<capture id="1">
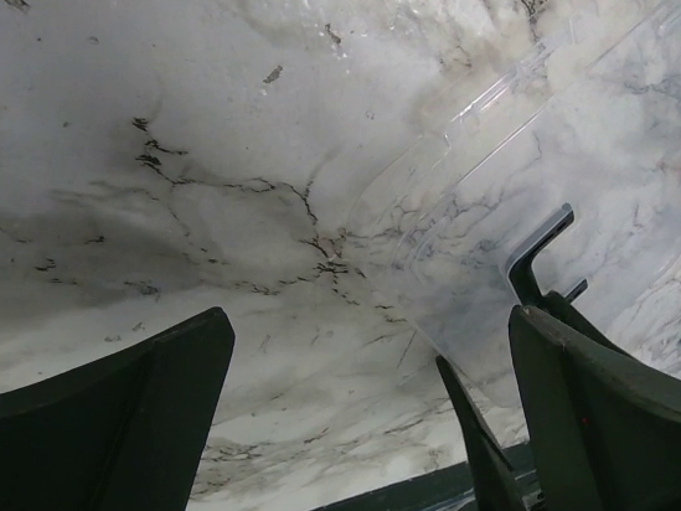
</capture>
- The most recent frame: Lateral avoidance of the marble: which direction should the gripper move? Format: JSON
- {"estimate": "right"}
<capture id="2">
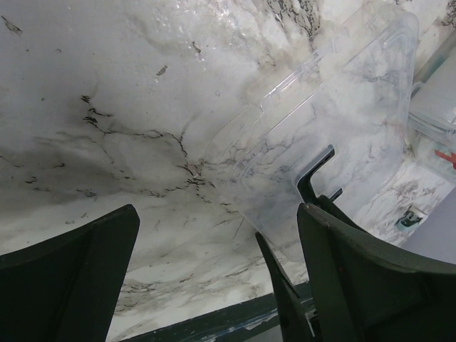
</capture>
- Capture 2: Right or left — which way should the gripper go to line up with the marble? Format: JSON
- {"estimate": "left"}
